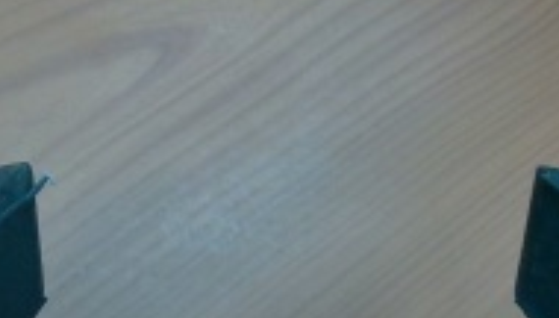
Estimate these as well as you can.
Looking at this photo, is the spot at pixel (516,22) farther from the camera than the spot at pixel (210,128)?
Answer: yep
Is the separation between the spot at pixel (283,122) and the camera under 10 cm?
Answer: nope
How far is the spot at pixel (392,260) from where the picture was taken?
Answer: 15.1 cm
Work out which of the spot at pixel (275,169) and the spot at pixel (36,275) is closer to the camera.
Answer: the spot at pixel (36,275)
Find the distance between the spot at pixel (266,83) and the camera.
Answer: 17.5 cm
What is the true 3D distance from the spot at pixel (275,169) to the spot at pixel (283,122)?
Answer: 1.4 cm
